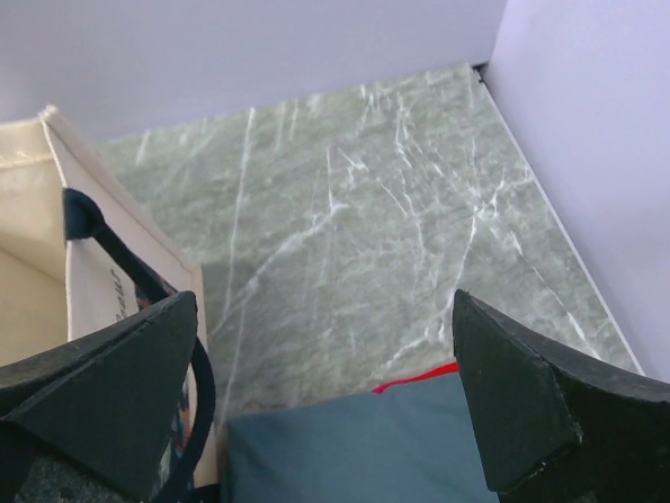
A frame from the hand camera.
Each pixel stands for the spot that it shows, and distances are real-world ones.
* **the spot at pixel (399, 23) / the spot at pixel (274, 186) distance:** 0.268 m
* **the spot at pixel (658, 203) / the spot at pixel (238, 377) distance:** 0.448 m
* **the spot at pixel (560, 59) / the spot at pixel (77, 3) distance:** 0.535 m
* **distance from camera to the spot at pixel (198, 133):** 0.617 m
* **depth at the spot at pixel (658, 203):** 0.414 m
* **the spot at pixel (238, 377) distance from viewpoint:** 0.464 m
